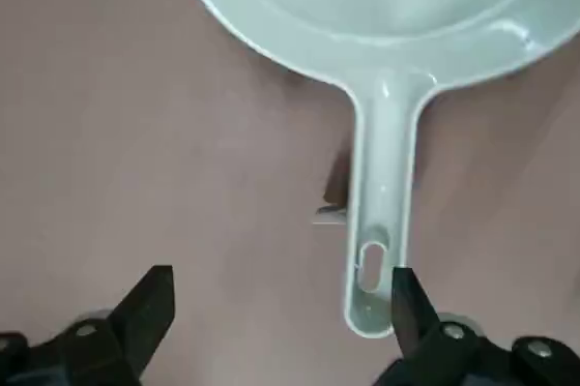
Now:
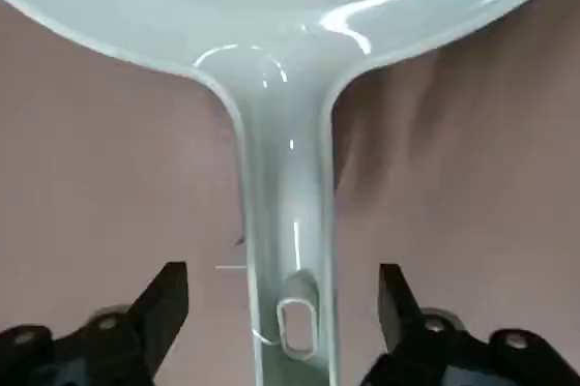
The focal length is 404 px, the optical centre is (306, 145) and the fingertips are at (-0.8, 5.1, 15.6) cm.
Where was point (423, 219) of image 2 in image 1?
[450, 204]
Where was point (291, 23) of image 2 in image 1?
[389, 59]
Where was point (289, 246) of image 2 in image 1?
[374, 206]
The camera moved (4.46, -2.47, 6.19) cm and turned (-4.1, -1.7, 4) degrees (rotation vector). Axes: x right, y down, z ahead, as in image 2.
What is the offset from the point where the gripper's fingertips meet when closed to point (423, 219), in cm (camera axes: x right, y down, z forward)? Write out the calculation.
Match in image 1: (450, 204)
Lens distortion: small
Corrected for the turn = (450, 204) rotated by (4.1, 1.7, -4) degrees = (465, 165)
Parallax in y = 165 - 219 = -54 px
Pixels from centre = 165 - 145 = 20 px
Depth = (focal length · move down - pixels from centre · move ahead) / parallax = (404 · (-2.47) - 20 · 6.19) / (-54) = (-997.88 - 123.8) / (-54) = -1121.68 / (-54) = 20.8 cm
Right of the camera = (x - centre x) · depth / focal length = (423 - 306) · 20.8 / 404 = 6.0 cm
Down from the camera = (y - centre y) · depth / focal length = (219 - 145) · 20.8 / 404 = 3.8 cm
Offset = (right, down, depth) - fingertips = (6.0, 3.8, 20.8) - (-0.8, 5.1, 15.6) = (6.8, -1.3, 5.2) cm
Between the fingers? no
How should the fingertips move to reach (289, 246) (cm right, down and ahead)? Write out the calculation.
Match in image 1: (374, 206)
Lens distortion: small
Corrected for the turn = (374, 206) rotated by (4.1, 1.7, -4) degrees = (389, 172)
Parallax in x = 389 - 289 = 100 px
Pixels from centre = 389 - 306 = 83 px
Depth = (focal length · move right - pixels from centre · move ahead) / parallax = (404 · 4.46 - 83 · 6.19) / 100 = (1801.84 - 513.77) / 100 = 1288.07 / 100 = 12.9 cm
Right of the camera = (x - centre x) · depth / focal length = (289 - 306) · 12.9 / 404 = -0.5 cm
Down from the camera = (y - centre y) · depth / focal length = (246 - 145) · 12.9 / 404 = 3.2 cm
Offset = (right, down, depth) - fingertips = (-0.5, 3.2, 12.9) - (-0.8, 5.1, 15.6) = (0.3, -1.9, -2.7) cm
Between the fingers? no
